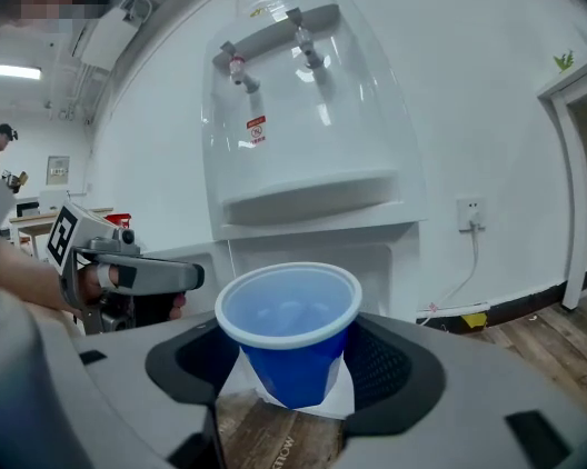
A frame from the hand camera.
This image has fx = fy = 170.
Operator: Please tell me whether point <312, 211> or point <208, 135> is farther from the camera. Answer in a sentence.
Robot: I'd go with point <208, 135>.
Operator: How much further from the camera does point <246, 236> appear to be than point <312, 298> in centimeters? Answer in a sentence.
Robot: It's 13.1cm deeper.
Operator: At what distance from the camera does point <206, 157> appear in centimeters? Tell me briefly.
Robot: Close to 24.4cm.
Operator: Could you estimate how far point <229, 247> is from the camera in centimeters? Answer in a sentence.
Robot: It's roughly 28.0cm from the lens.
Operator: Tell me the distance between the camera and point <420, 130>. Report lengths in centimeters. Answer in a sentence.
Robot: It's 33.5cm away.
Operator: How far apart are point <246, 236> and point <206, 157> in real space, point to point in centimeters? Tell me briefly.
Robot: roughly 15.3cm
